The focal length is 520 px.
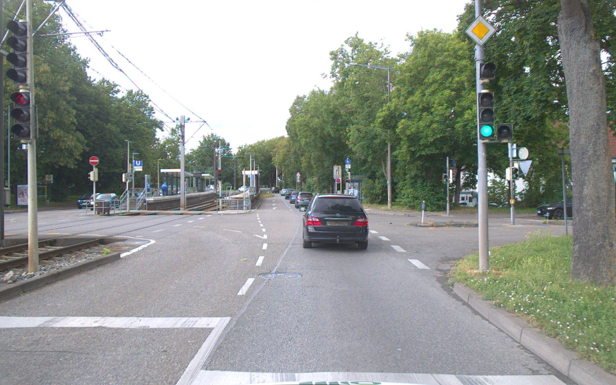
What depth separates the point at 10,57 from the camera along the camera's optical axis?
8.95 m

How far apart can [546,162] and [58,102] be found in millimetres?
49702

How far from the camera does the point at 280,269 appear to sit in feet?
34.4

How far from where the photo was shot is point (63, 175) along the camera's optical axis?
67.1 metres

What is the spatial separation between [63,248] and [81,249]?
1.88m

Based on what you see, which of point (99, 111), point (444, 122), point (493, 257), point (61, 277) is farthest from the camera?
point (99, 111)

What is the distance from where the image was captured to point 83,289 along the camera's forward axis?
8.32m

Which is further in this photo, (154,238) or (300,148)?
(300,148)

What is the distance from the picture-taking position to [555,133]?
35807mm

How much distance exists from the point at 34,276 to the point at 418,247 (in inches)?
389

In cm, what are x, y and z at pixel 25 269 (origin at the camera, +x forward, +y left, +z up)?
(1084, 601, -159)

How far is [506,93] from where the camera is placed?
43.1 feet

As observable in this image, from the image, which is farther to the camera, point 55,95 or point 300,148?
point 300,148

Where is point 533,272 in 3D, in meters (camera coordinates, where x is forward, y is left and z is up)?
(7.62, -3.24, -1.16)

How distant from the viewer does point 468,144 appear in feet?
119

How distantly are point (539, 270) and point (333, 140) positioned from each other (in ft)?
172

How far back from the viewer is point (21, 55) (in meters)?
9.12

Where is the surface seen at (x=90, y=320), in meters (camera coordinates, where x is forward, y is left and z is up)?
(6.24, 2.68, -1.50)

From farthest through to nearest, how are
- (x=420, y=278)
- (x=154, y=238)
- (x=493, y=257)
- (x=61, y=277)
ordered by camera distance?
(x=154, y=238) → (x=493, y=257) → (x=420, y=278) → (x=61, y=277)

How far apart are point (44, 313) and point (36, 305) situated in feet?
2.32

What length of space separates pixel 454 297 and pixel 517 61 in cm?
695

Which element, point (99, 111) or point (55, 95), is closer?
point (55, 95)

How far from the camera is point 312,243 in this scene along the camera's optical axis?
13.9 metres
